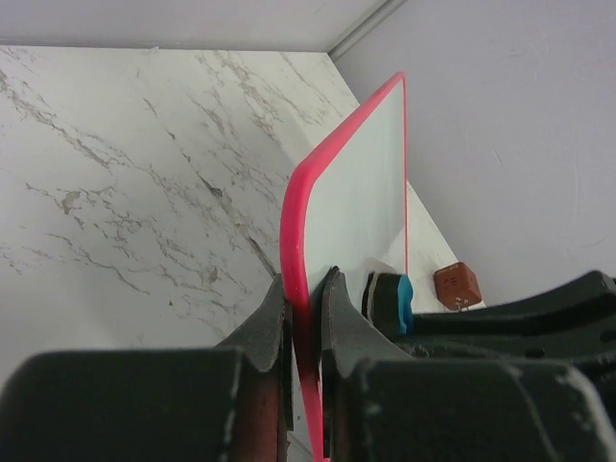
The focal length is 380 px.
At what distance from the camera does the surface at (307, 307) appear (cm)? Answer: about 10.3 centimeters
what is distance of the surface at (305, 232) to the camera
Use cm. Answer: about 11.0 centimeters
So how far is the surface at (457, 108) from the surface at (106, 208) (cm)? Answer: about 69.0 centimeters
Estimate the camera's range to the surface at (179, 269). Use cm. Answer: about 28.0 centimeters
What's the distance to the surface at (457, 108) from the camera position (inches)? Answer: about 29.4 inches
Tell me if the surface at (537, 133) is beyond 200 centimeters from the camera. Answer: nope
